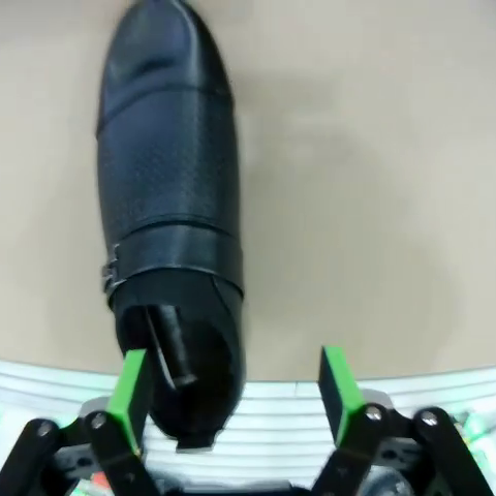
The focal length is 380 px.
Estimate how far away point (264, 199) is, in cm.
24.9
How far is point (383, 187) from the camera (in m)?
0.242
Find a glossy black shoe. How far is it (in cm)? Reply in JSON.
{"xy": [166, 144], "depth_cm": 18.9}
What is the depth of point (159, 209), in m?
0.184
